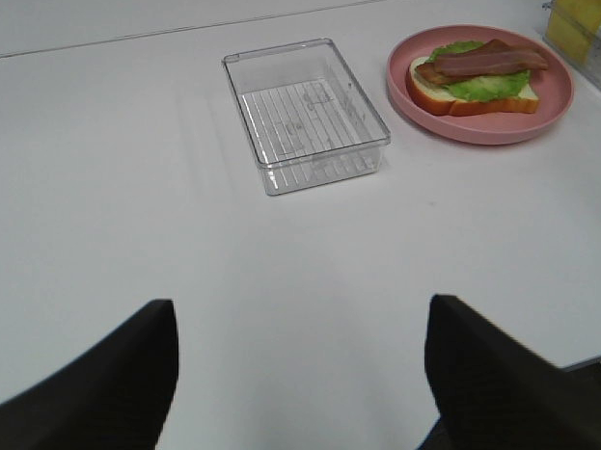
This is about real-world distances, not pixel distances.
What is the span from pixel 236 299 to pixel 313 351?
0.255ft

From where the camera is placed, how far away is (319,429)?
0.34 metres

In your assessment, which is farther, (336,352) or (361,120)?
(361,120)

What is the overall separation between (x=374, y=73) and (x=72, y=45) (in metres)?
0.41

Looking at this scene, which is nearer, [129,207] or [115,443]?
[115,443]

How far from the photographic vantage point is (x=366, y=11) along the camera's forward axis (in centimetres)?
69.5

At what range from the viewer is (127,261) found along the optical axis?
16.73 inches

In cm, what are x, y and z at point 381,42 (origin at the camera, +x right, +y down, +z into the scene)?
(11.0, -24.8, 64.2)

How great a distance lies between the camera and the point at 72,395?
7.7 cm

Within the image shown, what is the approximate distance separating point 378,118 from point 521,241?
176mm

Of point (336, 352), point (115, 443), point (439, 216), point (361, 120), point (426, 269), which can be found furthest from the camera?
point (361, 120)

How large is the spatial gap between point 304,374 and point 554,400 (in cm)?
30.2

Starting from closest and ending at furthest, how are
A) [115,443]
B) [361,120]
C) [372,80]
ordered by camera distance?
[115,443] → [361,120] → [372,80]

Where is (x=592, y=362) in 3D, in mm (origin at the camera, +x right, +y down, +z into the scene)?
(222, 105, 370)

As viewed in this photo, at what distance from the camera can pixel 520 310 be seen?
0.39 m

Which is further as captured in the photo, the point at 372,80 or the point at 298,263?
the point at 372,80

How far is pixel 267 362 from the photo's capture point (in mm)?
367

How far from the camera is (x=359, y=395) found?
13.87 inches

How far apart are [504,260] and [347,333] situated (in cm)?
15.8

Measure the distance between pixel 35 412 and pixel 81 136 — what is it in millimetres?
515

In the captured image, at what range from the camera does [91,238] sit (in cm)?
44.1

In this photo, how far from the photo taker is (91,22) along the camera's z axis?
2.223 feet

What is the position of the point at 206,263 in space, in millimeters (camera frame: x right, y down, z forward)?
(-83, 34, 423)
